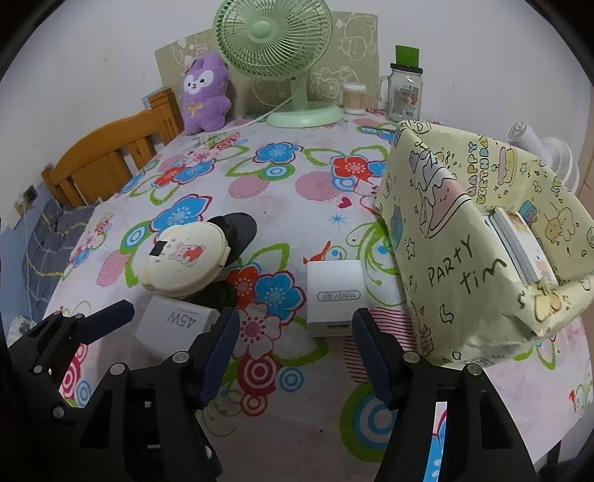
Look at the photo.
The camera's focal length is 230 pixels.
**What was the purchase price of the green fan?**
The photo does not show what the fan cost, so its price cannot be determined.

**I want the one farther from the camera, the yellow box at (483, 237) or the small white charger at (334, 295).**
The small white charger

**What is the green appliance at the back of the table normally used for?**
Circulating air to cool people

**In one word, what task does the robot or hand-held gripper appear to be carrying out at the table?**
Grasping

